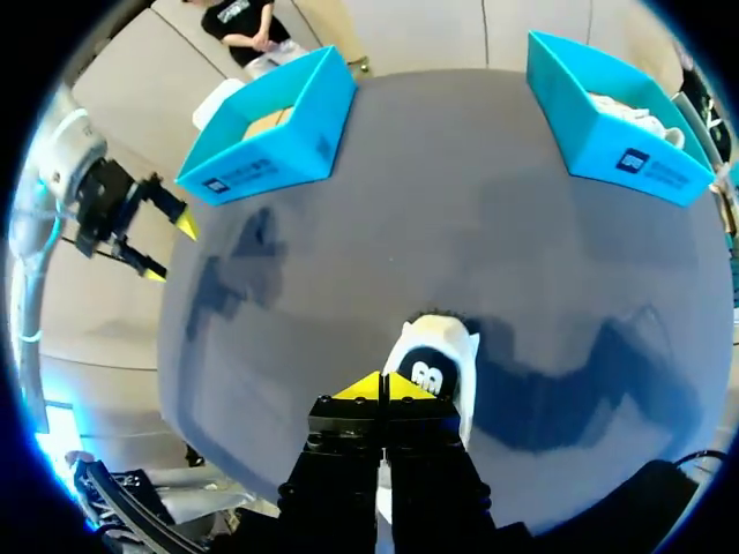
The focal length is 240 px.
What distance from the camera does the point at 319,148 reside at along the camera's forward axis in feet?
1.131

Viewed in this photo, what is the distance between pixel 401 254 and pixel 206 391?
49.9 centimetres

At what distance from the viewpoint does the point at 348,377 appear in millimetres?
310

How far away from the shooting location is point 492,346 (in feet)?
0.884

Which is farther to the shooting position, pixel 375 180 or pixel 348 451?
pixel 375 180

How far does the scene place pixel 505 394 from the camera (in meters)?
0.252

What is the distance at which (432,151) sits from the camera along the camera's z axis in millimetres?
347

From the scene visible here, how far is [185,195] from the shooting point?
595mm

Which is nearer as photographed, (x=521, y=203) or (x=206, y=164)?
(x=521, y=203)

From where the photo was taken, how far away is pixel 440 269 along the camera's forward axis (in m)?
0.307

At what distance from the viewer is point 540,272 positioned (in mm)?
269

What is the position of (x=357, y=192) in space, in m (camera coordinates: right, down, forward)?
(-0.045, -0.147, 0.368)

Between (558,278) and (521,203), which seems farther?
(521,203)

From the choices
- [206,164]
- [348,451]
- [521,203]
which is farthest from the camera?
[206,164]

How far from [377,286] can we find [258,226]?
0.280 metres

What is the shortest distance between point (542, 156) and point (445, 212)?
0.204 metres

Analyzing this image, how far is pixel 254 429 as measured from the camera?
1.093 ft

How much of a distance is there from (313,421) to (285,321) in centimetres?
31.4

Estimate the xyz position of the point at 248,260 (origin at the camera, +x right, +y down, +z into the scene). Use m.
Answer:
(-0.259, -0.045, 0.408)

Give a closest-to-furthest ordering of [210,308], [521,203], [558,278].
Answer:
[558,278] → [521,203] → [210,308]

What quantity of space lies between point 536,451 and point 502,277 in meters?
0.246

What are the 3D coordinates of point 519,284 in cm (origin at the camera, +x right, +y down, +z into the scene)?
(16.9, 0.1, 27.5)

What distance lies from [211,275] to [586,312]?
681 mm
